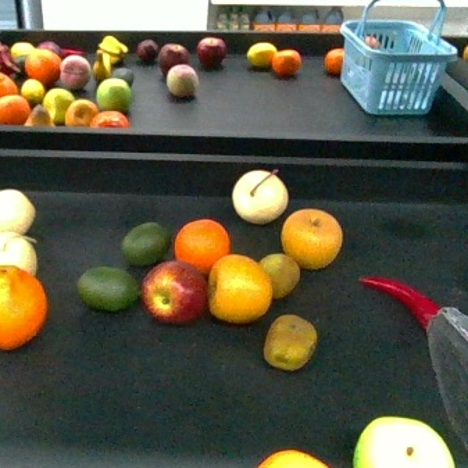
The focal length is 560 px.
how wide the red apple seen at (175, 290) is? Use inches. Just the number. 3.2
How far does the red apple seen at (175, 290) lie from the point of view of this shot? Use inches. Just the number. 26.7
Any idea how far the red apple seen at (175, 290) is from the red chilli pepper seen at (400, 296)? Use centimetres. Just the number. 31.5
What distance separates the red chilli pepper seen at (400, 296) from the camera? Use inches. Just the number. 29.3
